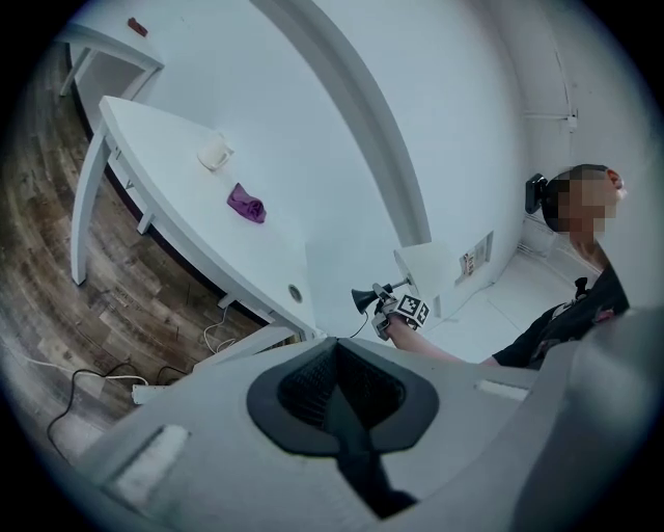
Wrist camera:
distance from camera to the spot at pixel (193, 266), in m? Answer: That's 0.810 meters.
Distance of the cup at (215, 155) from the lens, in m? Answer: Roughly 0.341 meters.
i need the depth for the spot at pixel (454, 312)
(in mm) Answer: Its depth is about 1533 millimeters.
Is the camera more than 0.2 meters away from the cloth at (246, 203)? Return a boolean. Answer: True
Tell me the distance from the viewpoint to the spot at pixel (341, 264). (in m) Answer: Depth: 1.047 meters.
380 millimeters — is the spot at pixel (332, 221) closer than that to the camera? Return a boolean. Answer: False
